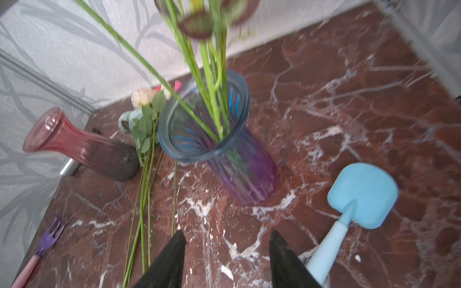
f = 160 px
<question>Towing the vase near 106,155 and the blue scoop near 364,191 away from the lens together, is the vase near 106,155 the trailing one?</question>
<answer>no</answer>
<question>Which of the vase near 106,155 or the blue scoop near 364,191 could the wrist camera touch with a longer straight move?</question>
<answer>the vase</answer>
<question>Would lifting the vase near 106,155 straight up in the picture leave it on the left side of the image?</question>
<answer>yes</answer>
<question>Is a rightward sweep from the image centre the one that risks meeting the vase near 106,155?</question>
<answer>no</answer>
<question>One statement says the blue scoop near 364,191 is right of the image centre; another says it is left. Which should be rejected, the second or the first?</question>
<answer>the second</answer>
